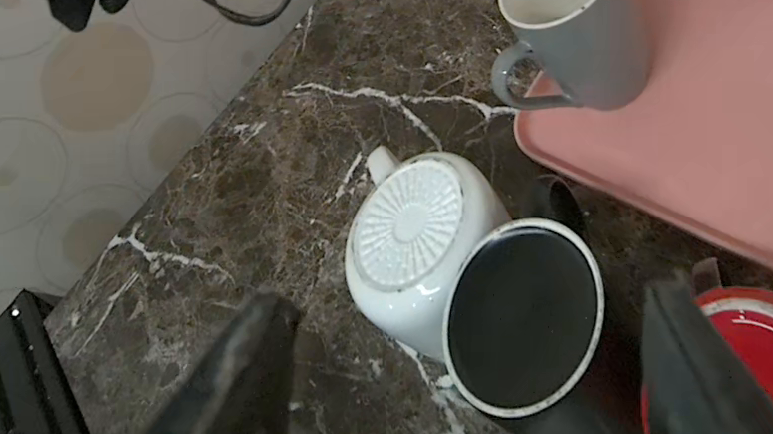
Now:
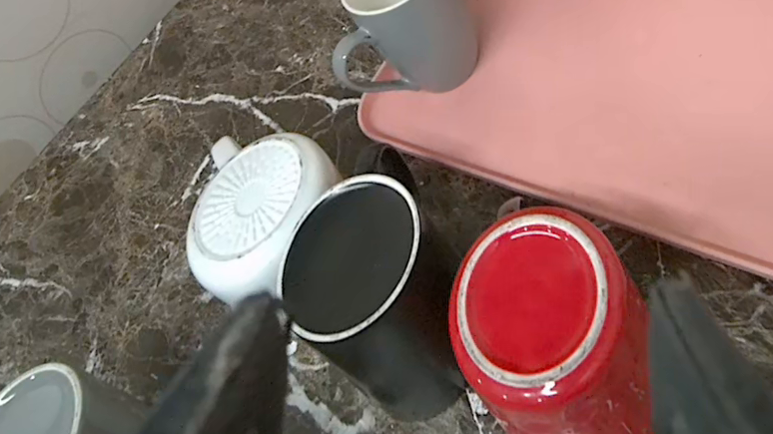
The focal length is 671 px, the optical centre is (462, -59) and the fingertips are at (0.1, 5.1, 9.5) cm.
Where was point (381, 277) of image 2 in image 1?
[561, 348]
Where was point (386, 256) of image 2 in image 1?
[566, 325]
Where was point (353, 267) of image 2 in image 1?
[529, 331]
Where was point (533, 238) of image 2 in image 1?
[752, 331]
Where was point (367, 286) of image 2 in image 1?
[545, 356]
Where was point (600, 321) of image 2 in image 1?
out of view
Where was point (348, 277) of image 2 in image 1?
[524, 342]
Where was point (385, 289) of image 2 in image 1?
[567, 364]
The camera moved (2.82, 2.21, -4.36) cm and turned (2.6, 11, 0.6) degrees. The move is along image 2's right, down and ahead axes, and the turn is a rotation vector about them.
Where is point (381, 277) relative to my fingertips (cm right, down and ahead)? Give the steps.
Match in image 1: (561, 348)
Lens distortion: small
Without the rotation = (561, 348) rotated by (-2.6, -11, -0.6) degrees = (437, 386)
Disparity in y = 386 − 277 = 109 px
Pixels from centre = 386 − (-59) = 445 px
Depth = (focal length × move down − pixels from centre × move ahead) ÷ disparity = (671 × 2.21 − 445 × (-4.36)) ÷ 109 = (1482.91 − (-1940.2)) ÷ 109 = 3423.11 ÷ 109 = 31.4 cm
Right of the camera ≈ -3.8 cm
Down from the camera ≈ 14.7 cm
From the fingertips = (right, down, depth) − fingertips = (-3.8, 14.7, 31.4) − (0.1, 5.1, 9.5) = (-3.9, 9.6, 21.9) cm
Would closing now pinch that exact spot? no
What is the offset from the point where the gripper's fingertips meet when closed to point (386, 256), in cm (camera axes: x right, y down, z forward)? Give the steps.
Match in image 1: (566, 325)
Lens distortion: small
Without the rotation = (566, 325) rotated by (-2.6, -11, -0.6) degrees = (442, 361)
Disparity in y = 361 − 256 = 105 px
Pixels from centre = 361 − (-59) = 420 px
Depth = (focal length × move down − pixels from centre × move ahead) ÷ disparity = (671 × 2.21 − 420 × (-4.36)) ÷ 105 = (1482.91 − (-1831.2)) ÷ 105 = 3314.11 ÷ 105 = 31.6 cm
Right of the camera ≈ -3.6 cm
Down from the camera ≈ 13.9 cm
From the fingertips = (right, down, depth) − fingertips = (-3.6, 13.9, 31.6) − (0.1, 5.1, 9.5) = (-3.7, 8.8, 22.1) cm
Would closing now pinch that exact spot? no
